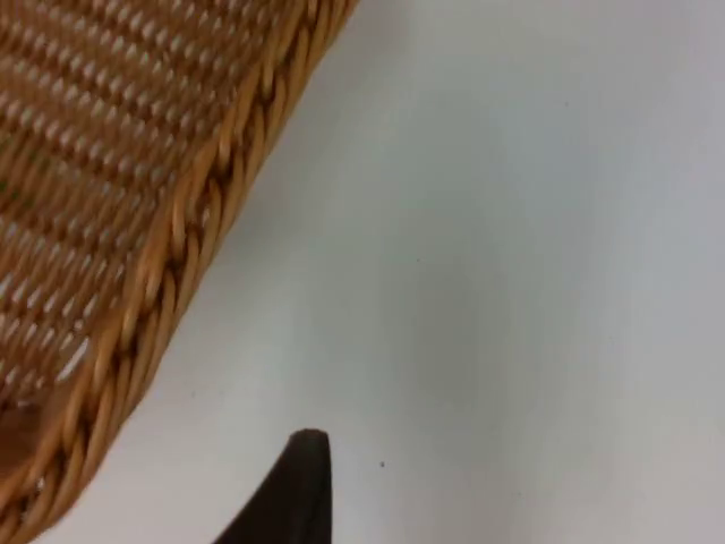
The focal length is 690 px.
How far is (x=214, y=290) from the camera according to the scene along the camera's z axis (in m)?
0.41

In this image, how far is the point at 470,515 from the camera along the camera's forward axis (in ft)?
1.22

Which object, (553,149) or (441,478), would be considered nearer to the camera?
(441,478)

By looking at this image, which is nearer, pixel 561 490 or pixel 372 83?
pixel 561 490

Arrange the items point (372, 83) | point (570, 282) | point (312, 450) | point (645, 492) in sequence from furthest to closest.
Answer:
point (372, 83) → point (570, 282) → point (645, 492) → point (312, 450)

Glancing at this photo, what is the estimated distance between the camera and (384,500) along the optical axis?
1.226 feet

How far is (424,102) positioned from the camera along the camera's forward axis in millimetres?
457

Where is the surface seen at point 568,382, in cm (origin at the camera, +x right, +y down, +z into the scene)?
(11.8, 5.2, 39.4)

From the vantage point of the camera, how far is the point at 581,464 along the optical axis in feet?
1.25

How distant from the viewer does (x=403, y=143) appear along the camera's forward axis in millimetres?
447

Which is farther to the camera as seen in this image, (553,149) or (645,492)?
(553,149)

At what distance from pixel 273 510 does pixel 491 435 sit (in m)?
0.31

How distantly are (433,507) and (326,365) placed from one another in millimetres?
97

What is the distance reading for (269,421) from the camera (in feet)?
1.27

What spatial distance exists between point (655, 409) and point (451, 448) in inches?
4.57

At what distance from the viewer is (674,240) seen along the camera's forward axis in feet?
1.39

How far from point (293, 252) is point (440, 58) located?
170 millimetres

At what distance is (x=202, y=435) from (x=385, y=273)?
141 mm

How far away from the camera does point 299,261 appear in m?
0.42

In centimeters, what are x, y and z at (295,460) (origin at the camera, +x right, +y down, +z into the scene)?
(-1.0, 2.5, 10.2)

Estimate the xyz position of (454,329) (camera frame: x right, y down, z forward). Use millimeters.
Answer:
(55, 22, 405)

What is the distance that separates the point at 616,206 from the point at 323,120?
19.4cm

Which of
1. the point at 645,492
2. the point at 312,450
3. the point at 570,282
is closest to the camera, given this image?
the point at 312,450
